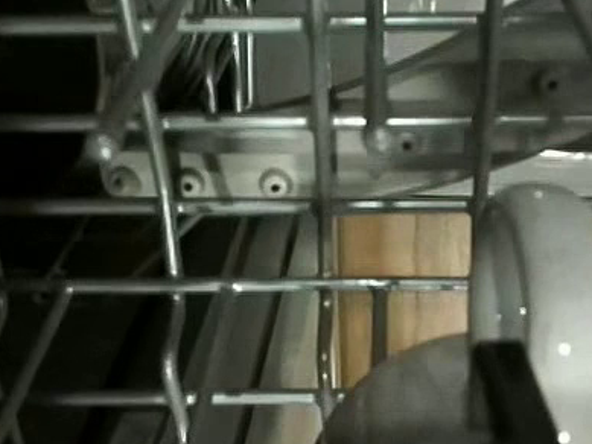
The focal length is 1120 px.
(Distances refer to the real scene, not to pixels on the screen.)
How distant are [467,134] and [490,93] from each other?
4.3cm

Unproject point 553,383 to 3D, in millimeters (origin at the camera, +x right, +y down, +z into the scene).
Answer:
(39, 24, 164)

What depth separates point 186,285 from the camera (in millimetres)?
298

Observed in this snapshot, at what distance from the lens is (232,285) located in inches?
11.65

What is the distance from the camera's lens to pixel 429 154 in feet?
0.979

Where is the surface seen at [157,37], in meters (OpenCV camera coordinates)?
(-0.026, -0.034, 0.216)

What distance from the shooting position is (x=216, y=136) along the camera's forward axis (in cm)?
30.4

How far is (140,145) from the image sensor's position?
1.018 feet

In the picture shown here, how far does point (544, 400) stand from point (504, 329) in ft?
0.094

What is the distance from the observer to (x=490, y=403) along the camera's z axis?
5.97 inches

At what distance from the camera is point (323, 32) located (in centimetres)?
25.5

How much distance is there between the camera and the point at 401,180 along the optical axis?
12.18 inches

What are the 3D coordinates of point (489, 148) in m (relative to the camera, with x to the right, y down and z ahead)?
(0.047, -0.018, 0.272)

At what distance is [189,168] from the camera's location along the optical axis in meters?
0.312
